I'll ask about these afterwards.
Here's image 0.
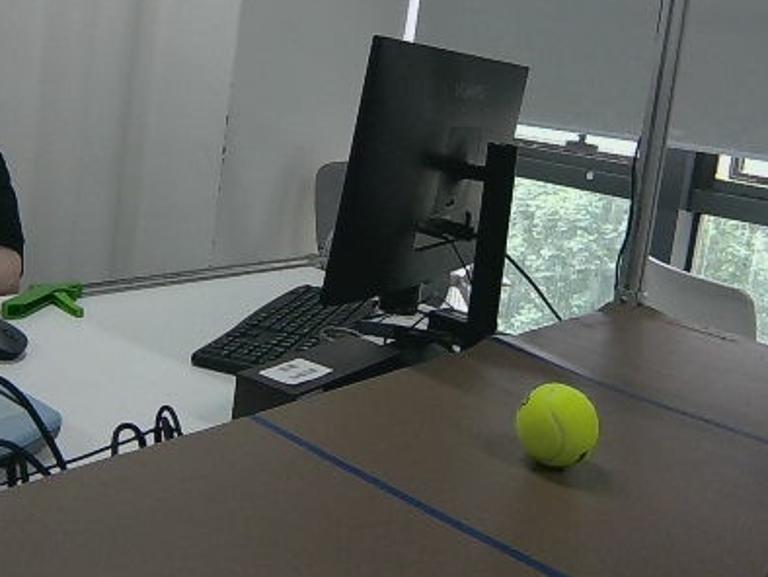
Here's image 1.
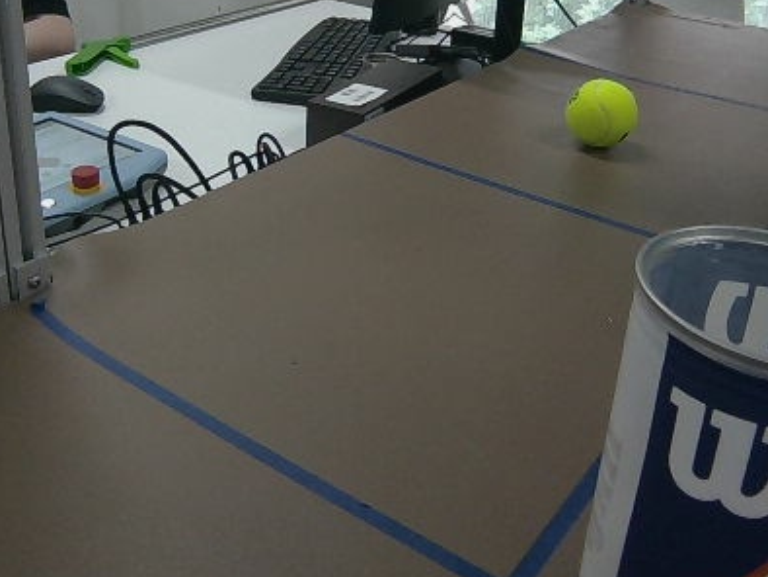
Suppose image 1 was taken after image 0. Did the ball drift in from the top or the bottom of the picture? the bottom
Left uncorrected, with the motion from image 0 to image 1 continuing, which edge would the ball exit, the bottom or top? top
